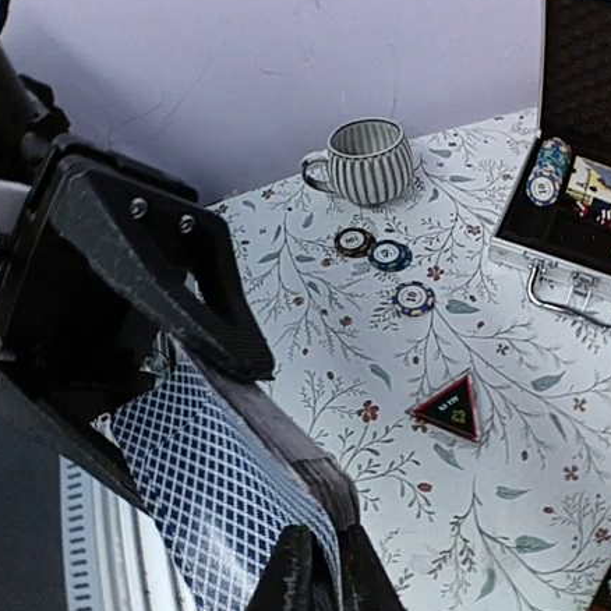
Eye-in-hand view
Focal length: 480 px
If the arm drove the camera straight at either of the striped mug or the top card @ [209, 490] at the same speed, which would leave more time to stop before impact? the striped mug
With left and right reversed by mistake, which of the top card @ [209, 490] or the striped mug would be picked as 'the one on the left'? the striped mug
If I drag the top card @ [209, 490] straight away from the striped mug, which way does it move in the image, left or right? left
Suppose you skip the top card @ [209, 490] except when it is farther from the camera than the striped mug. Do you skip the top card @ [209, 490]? yes
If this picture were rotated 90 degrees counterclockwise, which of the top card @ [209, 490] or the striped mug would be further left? the striped mug
